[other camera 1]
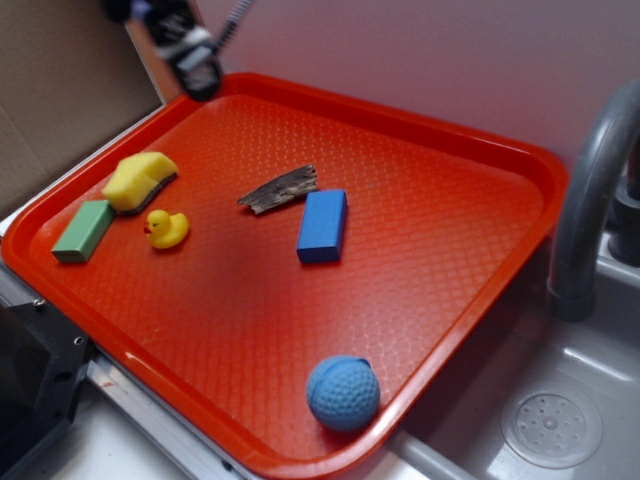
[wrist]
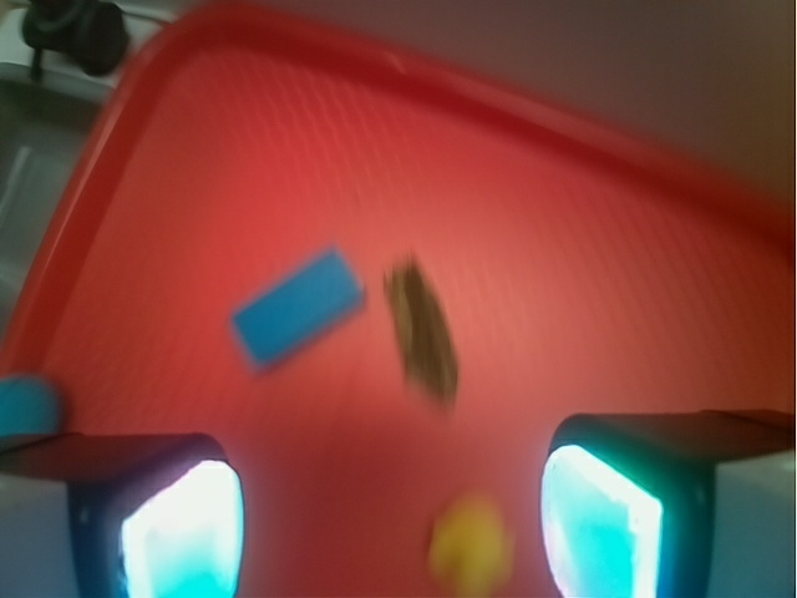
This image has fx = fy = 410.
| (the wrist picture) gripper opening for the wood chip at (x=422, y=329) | 2.5 cm. |
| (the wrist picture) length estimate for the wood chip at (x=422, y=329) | 6.8 cm. |
